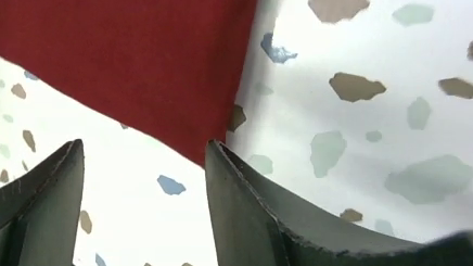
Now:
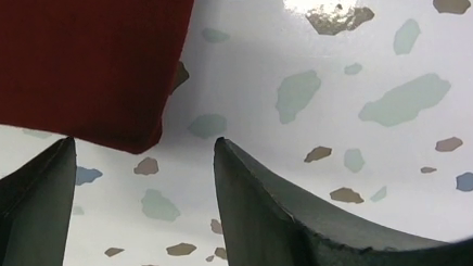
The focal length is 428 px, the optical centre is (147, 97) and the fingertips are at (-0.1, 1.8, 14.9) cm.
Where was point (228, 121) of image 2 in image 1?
[274, 164]
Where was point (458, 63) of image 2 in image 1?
out of view
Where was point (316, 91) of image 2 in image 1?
[343, 152]
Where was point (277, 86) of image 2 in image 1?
[310, 140]
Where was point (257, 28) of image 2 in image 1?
[293, 88]
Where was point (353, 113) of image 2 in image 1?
[379, 181]
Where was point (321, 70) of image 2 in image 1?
[346, 132]
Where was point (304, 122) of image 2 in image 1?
[335, 180]
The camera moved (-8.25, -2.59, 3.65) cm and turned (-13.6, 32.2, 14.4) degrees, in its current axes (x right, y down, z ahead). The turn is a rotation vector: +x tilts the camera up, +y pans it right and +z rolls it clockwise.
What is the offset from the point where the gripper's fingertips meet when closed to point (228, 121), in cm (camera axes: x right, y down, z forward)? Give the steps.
Same point in image 1: (274, 164)
Lens distortion: small
Corrected for the turn = (274, 164) rotated by (13.6, -32.2, -14.4) degrees = (28, 58)
Disparity in x = 28 - 228 = -200 px
Pixels from centre = 28 - 147 = -119 px
Depth = (focal length * move right - pixels from centre * move ahead) / disparity = (428 * (-8.25) - (-119) * 3.65) / (-200) = (-3531 - (-434.35)) / (-200) = -3096.65 / (-200) = 15.5 cm
Right of the camera = (x - centre x) * depth / focal length = (228 - 147) * 15.5 / 428 = 2.9 cm
Down from the camera = (y - centre y) * depth / focal length = (121 - 97) * 15.5 / 428 = 0.9 cm
From the fingertips = (right, down, depth) - fingertips = (2.9, 0.9, 15.5) - (-0.1, 1.8, 14.9) = (3.0, -0.9, 0.6) cm
Between the fingers? maybe
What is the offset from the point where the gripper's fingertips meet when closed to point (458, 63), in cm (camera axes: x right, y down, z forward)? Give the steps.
Same point in image 1: out of view, so can't triangulate
Depth by eye ≈ 13.2 cm
Right of the camera = (x - centre x) * depth / focal length = (458 - 147) * 13.2 / 428 = 9.6 cm
Down from the camera = (y - centre y) * depth / focal length = (63 - 97) * 13.2 / 428 = -1.0 cm
From the fingertips = (right, down, depth) - fingertips = (9.6, -1.0, 13.2) - (-0.1, 1.8, 14.9) = (9.7, -2.8, -1.7) cm
Between the fingers? no
